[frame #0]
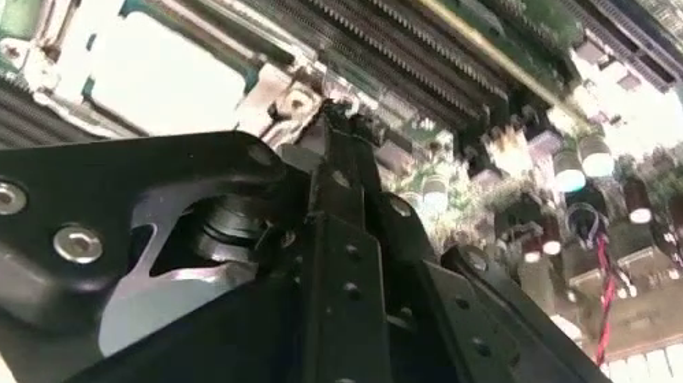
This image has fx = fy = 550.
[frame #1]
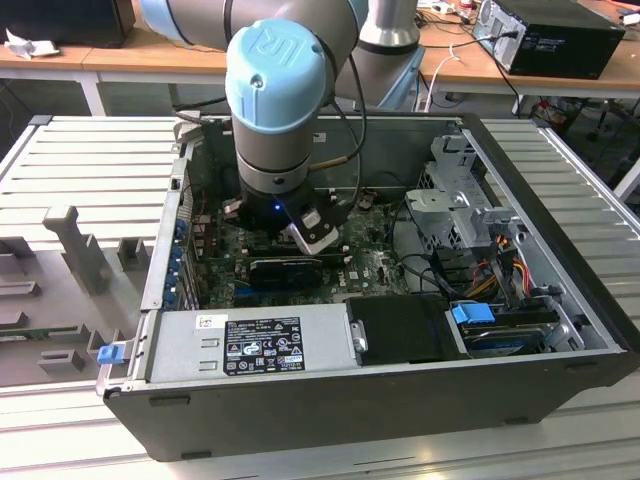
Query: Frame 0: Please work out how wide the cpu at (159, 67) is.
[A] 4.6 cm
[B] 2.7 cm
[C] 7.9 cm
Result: A
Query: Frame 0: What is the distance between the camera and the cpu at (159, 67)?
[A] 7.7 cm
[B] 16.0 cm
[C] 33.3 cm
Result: B
